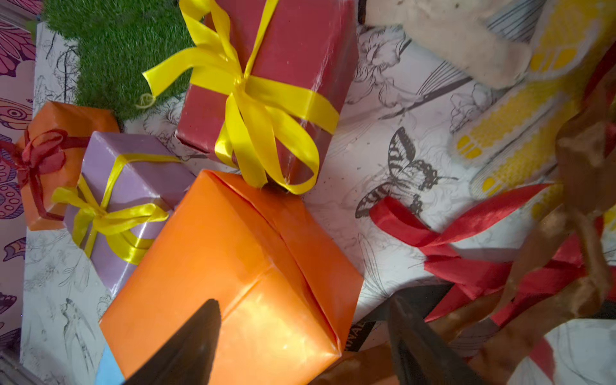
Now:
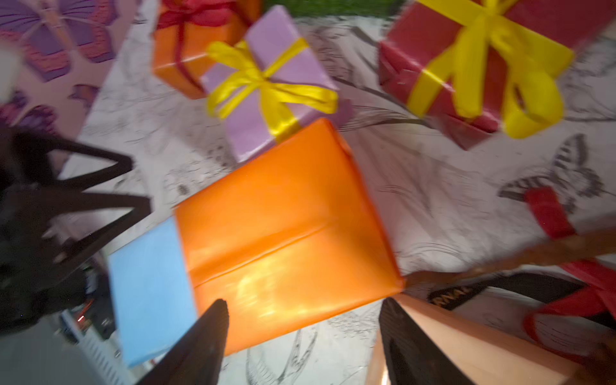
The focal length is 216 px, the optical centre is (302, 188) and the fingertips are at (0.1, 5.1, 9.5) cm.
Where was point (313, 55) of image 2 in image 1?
[133, 168]
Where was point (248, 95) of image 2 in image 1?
[99, 228]
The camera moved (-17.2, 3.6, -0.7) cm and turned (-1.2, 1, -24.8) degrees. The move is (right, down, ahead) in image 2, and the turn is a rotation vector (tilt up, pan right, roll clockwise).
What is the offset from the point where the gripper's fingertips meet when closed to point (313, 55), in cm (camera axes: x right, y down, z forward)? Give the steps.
Same point in image 1: (133, 168)
Lens distortion: small
Corrected for the turn = (133, 168) rotated by (1.2, -1, 24.8) degrees = (152, 92)
Disparity in x = 152 − 313 = -161 px
Pixels from centre = 152 − 302 = -150 px
Depth = (focal length × move right − pixels from centre × move ahead) / disparity = (216 × (-17.2) − (-150) × (-0.7)) / (-161) = (-3715.2 − 105) / (-161) = -3820.2 / (-161) = 23.7 cm
Right of the camera ≈ 1.3 cm
Down from the camera ≈ -13.6 cm
From the fingertips = (right, down, depth) − fingertips = (1.3, -13.6, 23.7) − (0.1, 5.1, 9.5) = (1.2, -18.7, 14.2) cm
Between the fingers? no
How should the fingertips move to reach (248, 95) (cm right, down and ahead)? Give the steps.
Same point in image 1: (99, 228)
Lens distortion: small
Corrected for the turn = (99, 228) rotated by (1.2, -1, 24.8) degrees = (95, 133)
Disparity in x = 95 − 248 = -153 px
Pixels from centre = 95 − 302 = -207 px
Depth = (focal length × move right − pixels from centre × move ahead) / disparity = (216 × (-17.2) − (-207) × (-0.7)) / (-153) = (-3715.2 − 144.9) / (-153) = -3860.1 / (-153) = 25.2 cm
Right of the camera ≈ -6.2 cm
Down from the camera ≈ -10.1 cm
From the fingertips = (right, down, depth) − fingertips = (-6.2, -10.1, 25.2) − (0.1, 5.1, 9.5) = (-6.3, -15.2, 15.7) cm
Between the fingers? no
